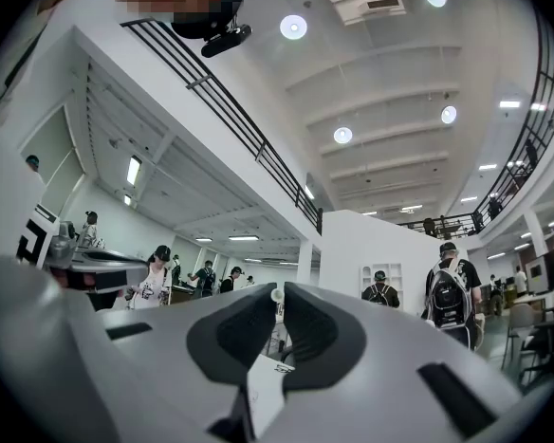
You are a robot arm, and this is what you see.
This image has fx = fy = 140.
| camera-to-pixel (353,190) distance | 715 cm |
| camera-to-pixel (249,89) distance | 259 cm |
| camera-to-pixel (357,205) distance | 822 cm |
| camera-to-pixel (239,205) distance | 317 cm |
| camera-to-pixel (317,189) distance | 629 cm |
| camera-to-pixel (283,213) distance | 274 cm |
